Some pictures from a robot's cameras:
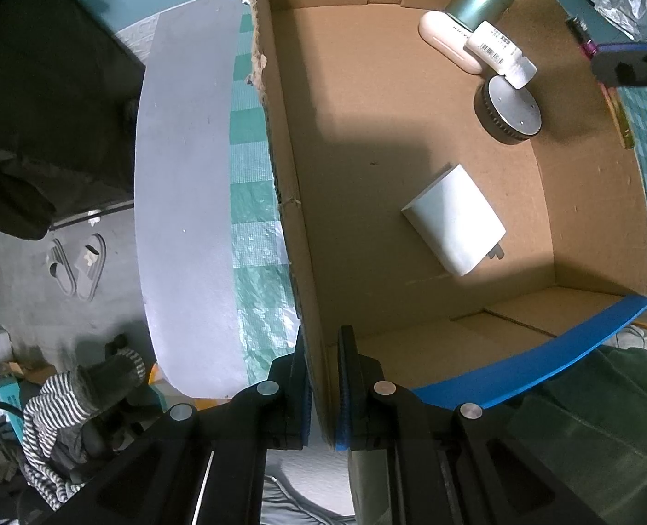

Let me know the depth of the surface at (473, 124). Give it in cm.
19.1
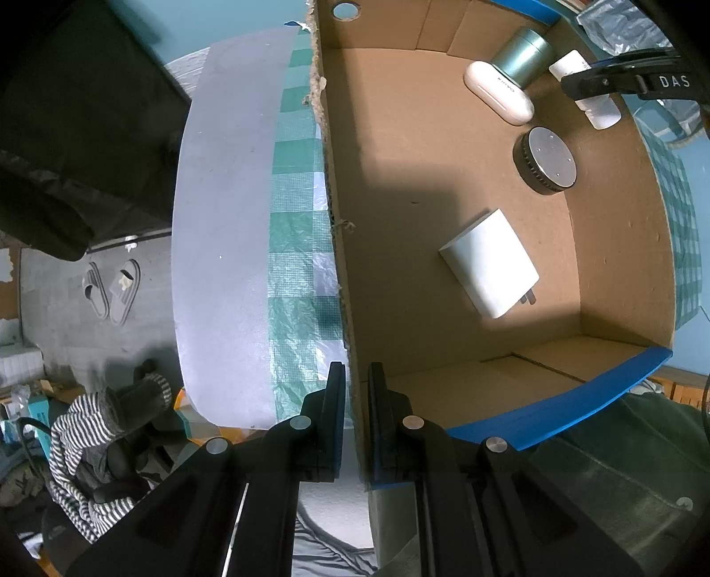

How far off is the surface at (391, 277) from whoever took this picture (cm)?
18.3
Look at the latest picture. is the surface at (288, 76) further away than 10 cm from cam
Yep.
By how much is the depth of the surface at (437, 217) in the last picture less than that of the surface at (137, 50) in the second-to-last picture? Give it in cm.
38.3
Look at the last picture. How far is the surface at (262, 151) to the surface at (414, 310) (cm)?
16.5
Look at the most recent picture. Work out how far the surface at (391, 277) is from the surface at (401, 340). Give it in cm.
4.4
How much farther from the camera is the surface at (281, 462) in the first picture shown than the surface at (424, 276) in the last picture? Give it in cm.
29.0
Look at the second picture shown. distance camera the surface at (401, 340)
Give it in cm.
18.3
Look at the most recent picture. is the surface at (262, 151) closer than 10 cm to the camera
Nope.
